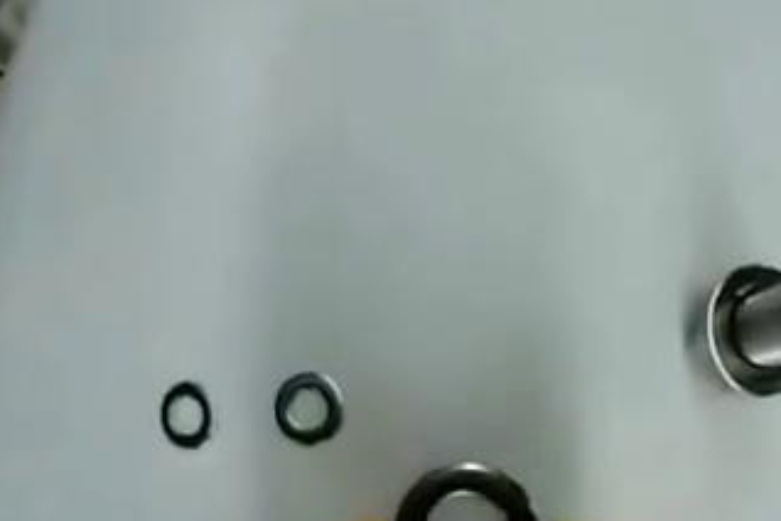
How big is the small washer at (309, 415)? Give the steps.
Physical span ≈ 1.9 cm
Edge pixels: (309, 372), (309, 443)
Apparent span = 443 - 372 = 71 px
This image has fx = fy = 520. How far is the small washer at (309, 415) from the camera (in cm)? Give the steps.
Depth = focal length · physical span / apparent span = 520 · 1.9 / 71 = 13.9 cm
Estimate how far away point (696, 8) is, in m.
0.155
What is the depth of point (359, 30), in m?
0.155
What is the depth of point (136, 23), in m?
0.163
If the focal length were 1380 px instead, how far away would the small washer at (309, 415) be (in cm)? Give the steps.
Depth = focal length · physical span / apparent span = 1380 · 1.9 / 71 = 36.9 cm
